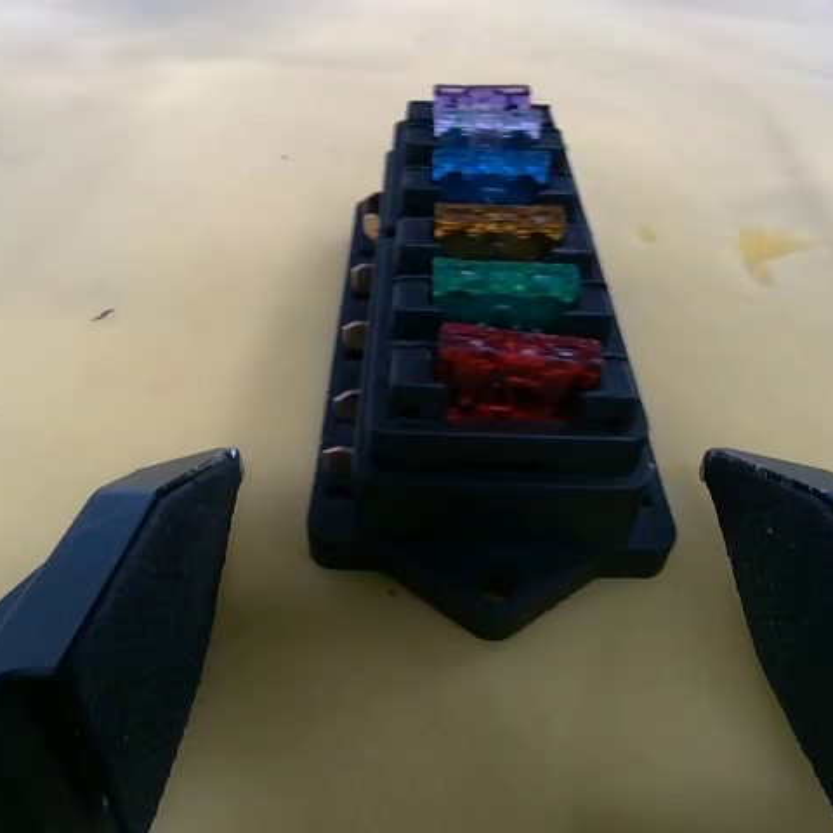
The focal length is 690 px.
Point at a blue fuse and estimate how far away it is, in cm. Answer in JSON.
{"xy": [469, 174], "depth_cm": 12.1}
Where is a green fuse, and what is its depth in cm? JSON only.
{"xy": [497, 294], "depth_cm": 10.0}
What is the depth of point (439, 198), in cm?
12.3
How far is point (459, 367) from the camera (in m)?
0.089
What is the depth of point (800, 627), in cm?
7.6
